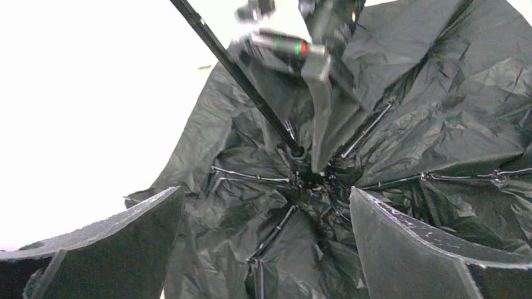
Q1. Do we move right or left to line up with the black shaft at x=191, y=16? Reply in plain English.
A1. Horizontally, the black shaft at x=191, y=16 is offset from the gripper to the left.

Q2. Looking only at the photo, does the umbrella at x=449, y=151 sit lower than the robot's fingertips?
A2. No.

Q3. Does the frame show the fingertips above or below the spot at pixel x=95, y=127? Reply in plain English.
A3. In the frame, the fingertips are below the spot at pixel x=95, y=127.

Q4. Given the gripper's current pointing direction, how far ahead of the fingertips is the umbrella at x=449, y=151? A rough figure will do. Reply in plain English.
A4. Moving straight along its axis, the tool tip reaches the level of the umbrella at x=449, y=151 after 16 centimetres.

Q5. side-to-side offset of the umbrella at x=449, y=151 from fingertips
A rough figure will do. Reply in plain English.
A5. To be in line with the umbrella at x=449, y=151, the fingertips should slide 22 centimetres right.

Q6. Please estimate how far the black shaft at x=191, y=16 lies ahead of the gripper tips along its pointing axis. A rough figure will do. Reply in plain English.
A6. The fingertips would draw even with the black shaft at x=191, y=16 after a forward move of 11 centimetres.

